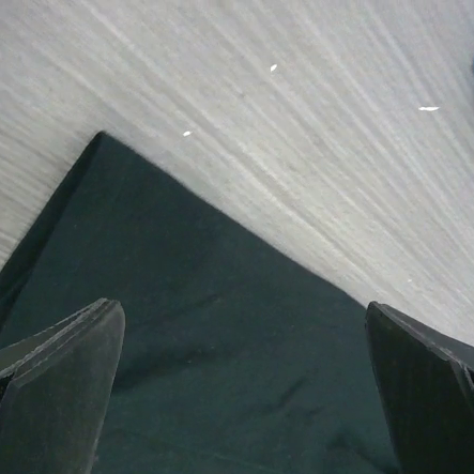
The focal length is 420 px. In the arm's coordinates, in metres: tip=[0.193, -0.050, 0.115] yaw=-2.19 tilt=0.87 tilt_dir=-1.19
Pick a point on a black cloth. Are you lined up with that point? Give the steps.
Black cloth: pixel (244, 409)
Where the gripper would land if it went straight down: (144, 264)
Offset right in the image: about 0.065 m
Offset up in the image: about -0.107 m
Image right, in the arm's axes = (cos(yaw), sin(yaw)) = (cos(-2.19), sin(-2.19)) = (-0.580, -0.814)
Image up, in the arm's axes = (-sin(yaw), cos(yaw)) = (0.814, -0.580)
Move = offset right * image right + offset up * image up = 0.065 * (-0.580, -0.814) + (-0.107) * (0.814, -0.580) = (-0.125, 0.009) m
Goal = tip + move = (0.193, -0.050) + (-0.125, 0.009) = (0.068, -0.041) m
Distance to move = sqrt((-0.125)^2 + 0.009^2) = 0.125 m
Lined up (within 0.02 m)? 0.125 >= 0.02, so no
